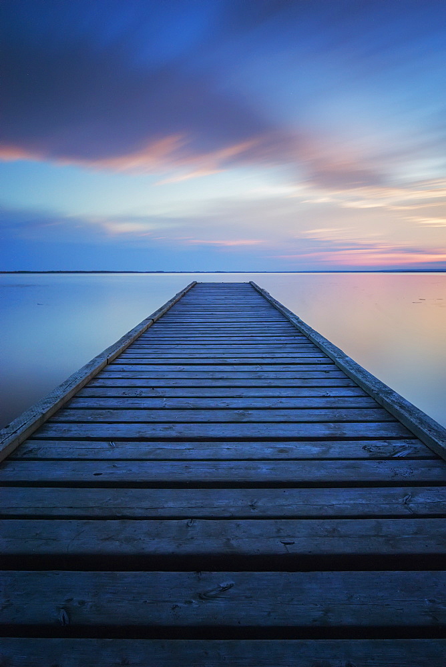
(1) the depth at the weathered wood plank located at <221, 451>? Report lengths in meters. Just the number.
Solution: 1.45
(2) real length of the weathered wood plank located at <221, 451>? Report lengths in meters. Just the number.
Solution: 1.35
